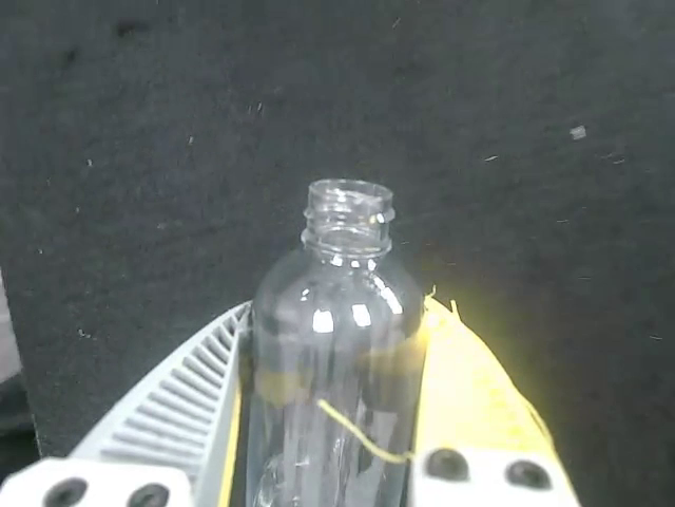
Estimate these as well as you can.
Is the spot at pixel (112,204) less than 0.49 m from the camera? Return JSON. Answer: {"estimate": true}
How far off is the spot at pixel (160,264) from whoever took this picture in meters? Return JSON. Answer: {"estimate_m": 0.204}
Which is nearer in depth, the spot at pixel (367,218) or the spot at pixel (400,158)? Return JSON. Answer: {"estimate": "spot at pixel (367,218)"}
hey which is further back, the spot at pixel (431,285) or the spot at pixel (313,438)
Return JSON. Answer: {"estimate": "spot at pixel (431,285)"}
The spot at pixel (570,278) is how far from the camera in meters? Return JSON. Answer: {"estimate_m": 0.204}
